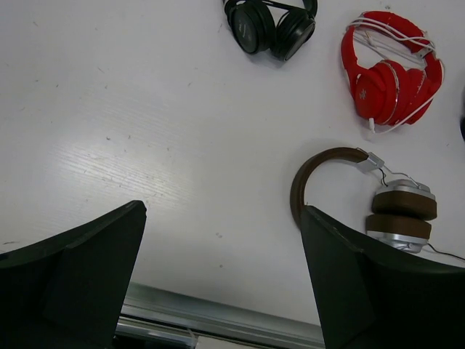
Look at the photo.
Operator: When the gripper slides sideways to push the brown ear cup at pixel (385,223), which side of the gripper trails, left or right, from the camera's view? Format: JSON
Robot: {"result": "left"}
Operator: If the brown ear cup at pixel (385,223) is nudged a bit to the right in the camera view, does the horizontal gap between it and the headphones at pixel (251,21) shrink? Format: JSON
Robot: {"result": "no"}
